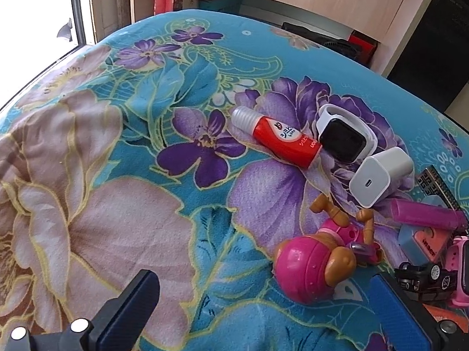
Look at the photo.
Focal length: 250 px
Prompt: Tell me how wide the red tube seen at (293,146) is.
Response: 0.023 m

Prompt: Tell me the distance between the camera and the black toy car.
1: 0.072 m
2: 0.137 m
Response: 2: 0.137 m

